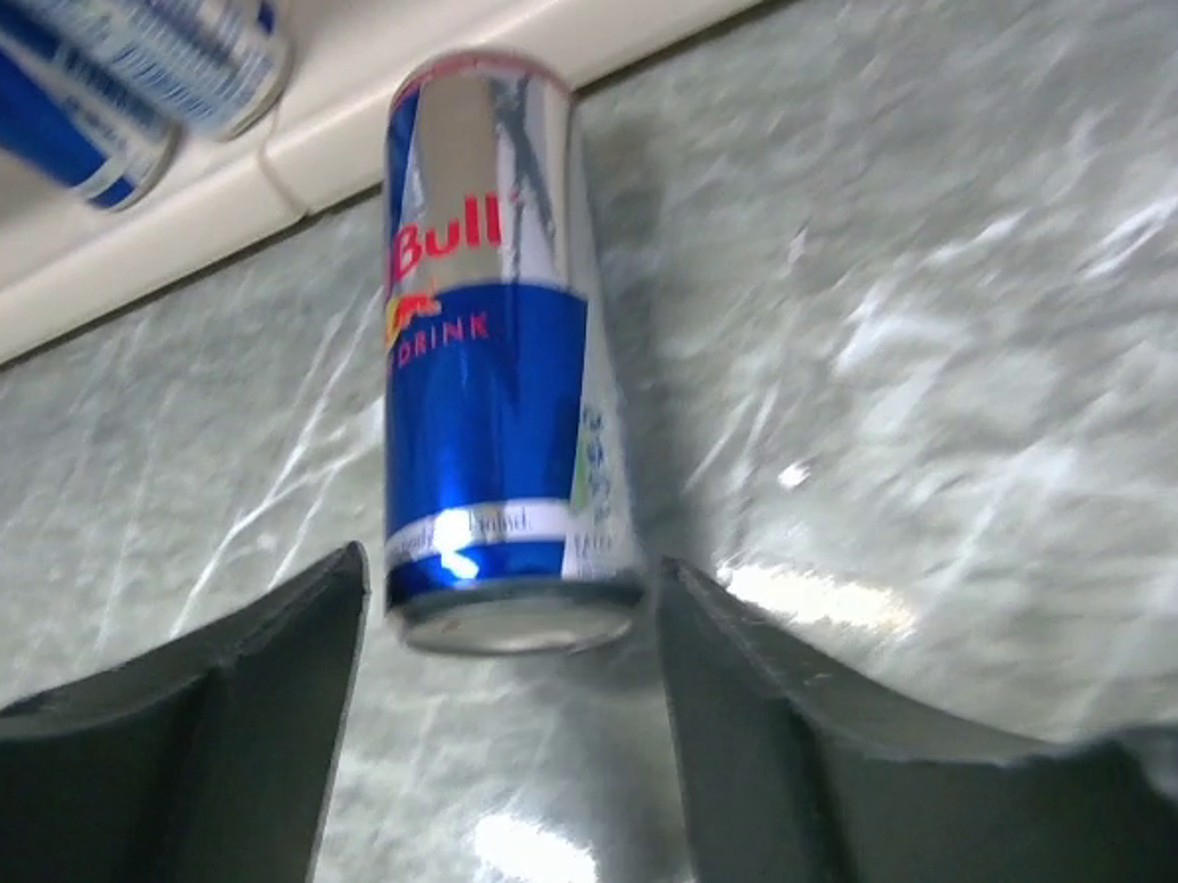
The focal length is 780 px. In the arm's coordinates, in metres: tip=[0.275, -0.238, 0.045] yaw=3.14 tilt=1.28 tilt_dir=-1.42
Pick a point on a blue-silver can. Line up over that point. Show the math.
Blue-silver can: at (18, 88)
Going straight down, the gripper lands at: (510, 572)
Error right in the image ≈ -0.172 m
Error up in the image ≈ 0.172 m
Image right, in the arm's axes = (cos(yaw), sin(yaw)) = (cos(3.14), sin(3.14)) = (-1.000, 0.002)
Image up, in the arm's axes = (-sin(yaw), cos(yaw)) = (-0.002, -1.000)
Move = error right × image right + error up × image up = -0.172 × (-1.000, 0.002) + 0.172 × (-0.002, -1.000) = (0.172, -0.172) m
Target = tip + move = (0.275, -0.238) + (0.172, -0.172) = (0.447, -0.410) m
Distance to move = √(0.172² + (-0.172)²) = 0.243 m
Already lined up (within 0.02 m)? 0.243 ≥ 0.02, so no
